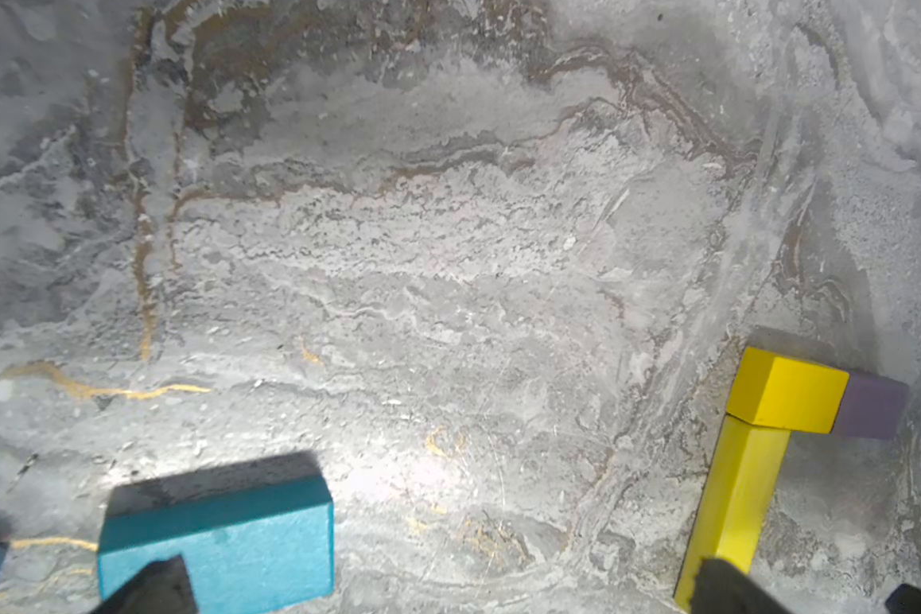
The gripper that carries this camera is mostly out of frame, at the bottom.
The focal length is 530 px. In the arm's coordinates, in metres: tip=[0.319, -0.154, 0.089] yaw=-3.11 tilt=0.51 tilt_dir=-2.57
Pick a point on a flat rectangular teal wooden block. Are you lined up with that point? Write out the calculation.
Flat rectangular teal wooden block: pixel (226, 550)
Going straight down, the gripper lands at: (331, 414)
Offset right in the picture ≈ -0.033 m
Offset up in the picture ≈ -0.025 m
Picture right, in the arm's axes = (cos(yaw), sin(yaw)) = (cos(-3.11), sin(-3.11)) = (-1.000, -0.032)
Picture up, in the arm's axes = (-sin(yaw), cos(yaw)) = (0.032, -1.000)
Move = offset right * picture right + offset up * picture up = -0.033 * (-1.000, -0.032) + (-0.025) * (0.032, -1.000) = (0.032, 0.026) m
New position = tip + move = (0.319, -0.154) + (0.032, 0.026) = (0.351, -0.128) m
Distance to move = sqrt(0.032^2 + 0.026^2) = 0.041 m
Lined up (within 0.02 m)? 0.041 >= 0.02, so no
